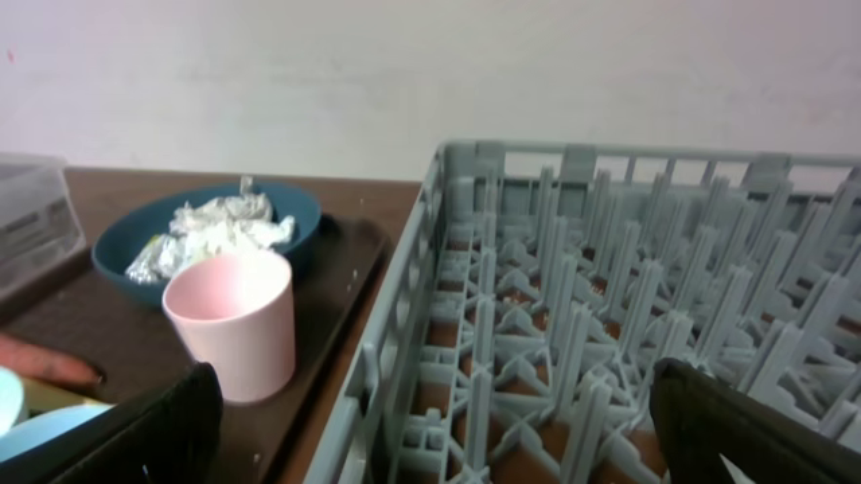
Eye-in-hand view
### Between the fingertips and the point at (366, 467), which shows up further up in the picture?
The fingertips.

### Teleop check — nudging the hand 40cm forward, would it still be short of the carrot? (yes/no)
No.

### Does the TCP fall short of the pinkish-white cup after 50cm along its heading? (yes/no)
No.

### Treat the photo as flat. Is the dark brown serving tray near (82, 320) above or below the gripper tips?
Above.

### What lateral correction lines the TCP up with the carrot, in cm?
27.0cm to the left.

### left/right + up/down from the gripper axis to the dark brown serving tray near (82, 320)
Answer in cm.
29.4cm to the left, 14.4cm down.

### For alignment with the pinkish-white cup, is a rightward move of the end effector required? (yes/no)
No.

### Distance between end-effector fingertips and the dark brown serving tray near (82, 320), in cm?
40.1cm.

